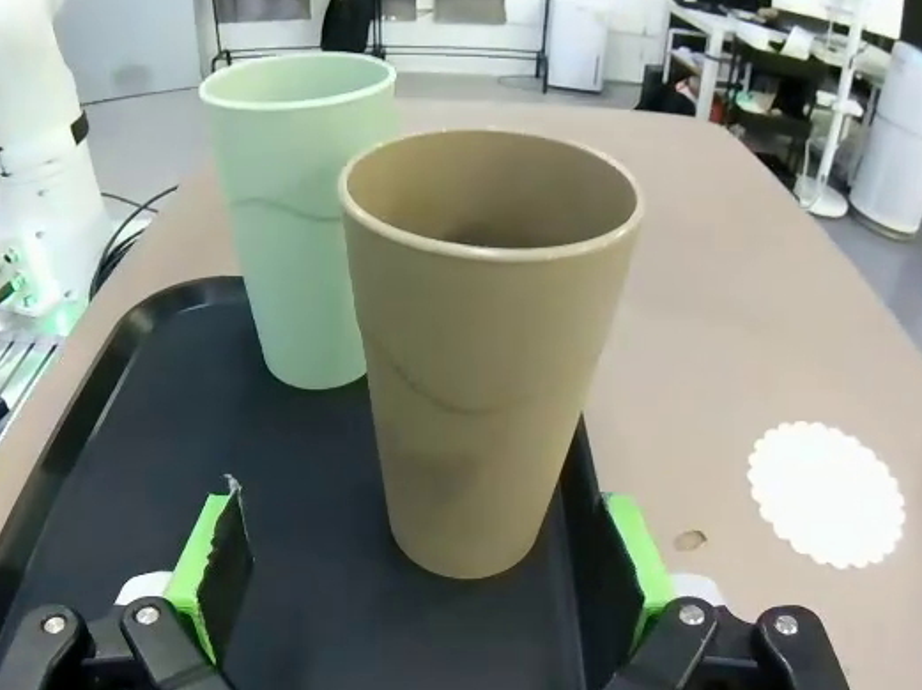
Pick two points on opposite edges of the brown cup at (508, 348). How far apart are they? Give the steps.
Physical size ≈ 6.9 cm
Edge pixels: (369, 366), (606, 336)
Size in the image = √((606 - 369)² + (366 - 336)²) = 239 px
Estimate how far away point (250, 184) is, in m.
0.256
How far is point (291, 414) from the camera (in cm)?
32.3
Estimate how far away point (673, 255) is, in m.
0.450
